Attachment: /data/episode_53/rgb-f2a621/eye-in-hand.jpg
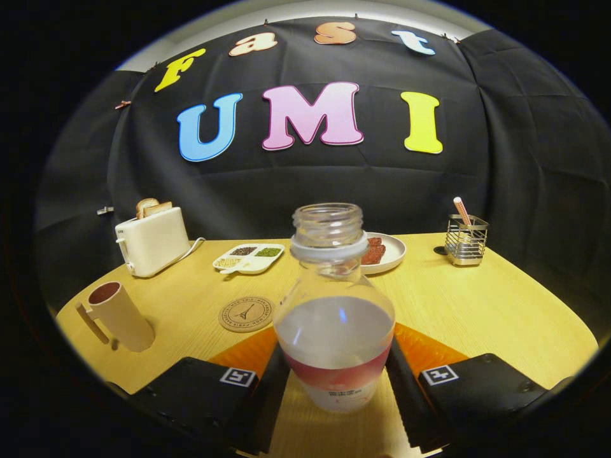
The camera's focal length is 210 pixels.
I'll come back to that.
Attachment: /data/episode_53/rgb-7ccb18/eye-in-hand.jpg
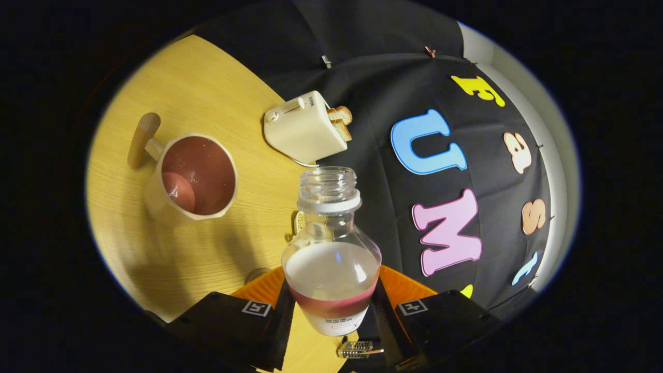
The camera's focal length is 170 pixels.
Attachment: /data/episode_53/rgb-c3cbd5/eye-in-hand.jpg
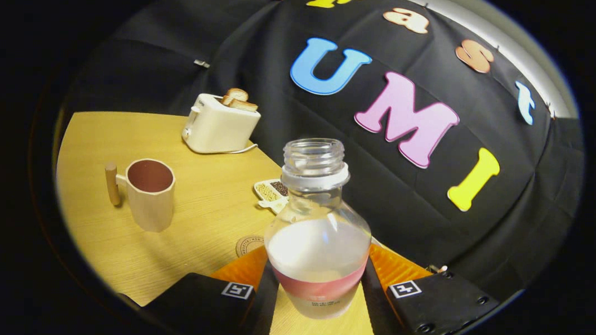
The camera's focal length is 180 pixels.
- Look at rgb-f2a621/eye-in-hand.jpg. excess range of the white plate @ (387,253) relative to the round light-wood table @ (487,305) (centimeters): 22.8
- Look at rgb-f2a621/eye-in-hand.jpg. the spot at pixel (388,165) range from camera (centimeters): 63.1
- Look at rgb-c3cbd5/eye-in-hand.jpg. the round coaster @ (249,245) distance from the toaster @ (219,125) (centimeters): 35.8
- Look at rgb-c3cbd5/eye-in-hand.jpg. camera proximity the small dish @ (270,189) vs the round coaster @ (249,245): round coaster
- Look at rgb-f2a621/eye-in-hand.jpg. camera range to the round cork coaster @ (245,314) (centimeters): 26.8
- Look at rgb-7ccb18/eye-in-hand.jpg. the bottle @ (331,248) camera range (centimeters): 8.9
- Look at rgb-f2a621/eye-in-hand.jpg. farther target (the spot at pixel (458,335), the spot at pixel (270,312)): spot at pixel (270,312)
